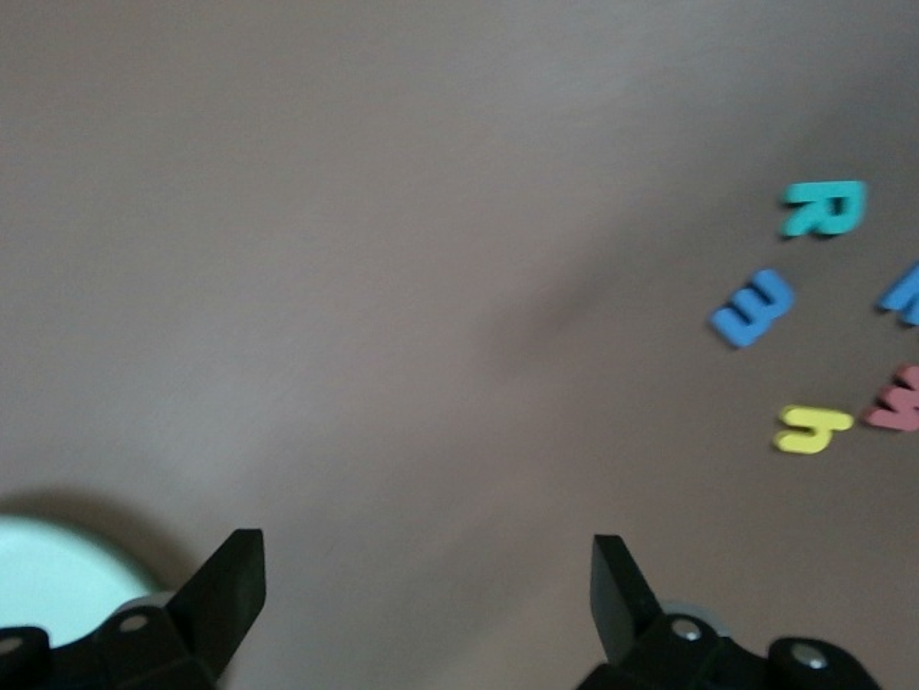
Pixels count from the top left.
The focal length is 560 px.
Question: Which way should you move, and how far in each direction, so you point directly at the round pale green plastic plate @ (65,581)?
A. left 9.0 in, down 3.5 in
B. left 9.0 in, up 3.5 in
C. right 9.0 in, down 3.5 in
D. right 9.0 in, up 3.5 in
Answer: A

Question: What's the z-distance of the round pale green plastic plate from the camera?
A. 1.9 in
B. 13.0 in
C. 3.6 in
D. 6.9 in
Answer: B

